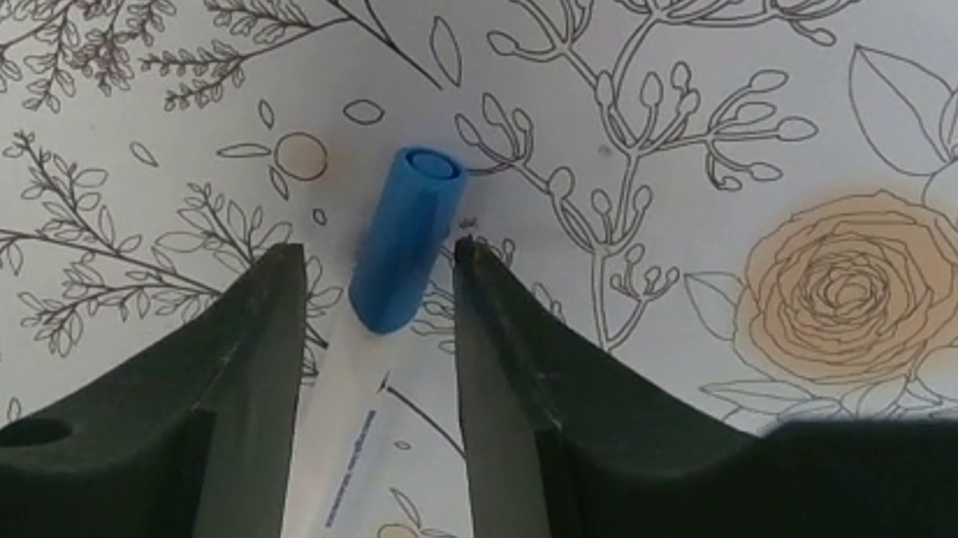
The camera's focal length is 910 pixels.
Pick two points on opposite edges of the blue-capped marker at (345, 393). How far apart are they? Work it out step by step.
Physical span ≈ 1.2 cm
Endpoints: (317, 383), (373, 404)
Span in pixels = sqrt((373 - 317)^2 + (404 - 383)^2) = 60 px
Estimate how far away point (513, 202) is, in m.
0.154
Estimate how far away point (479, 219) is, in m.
0.156
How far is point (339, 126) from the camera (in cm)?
15.2
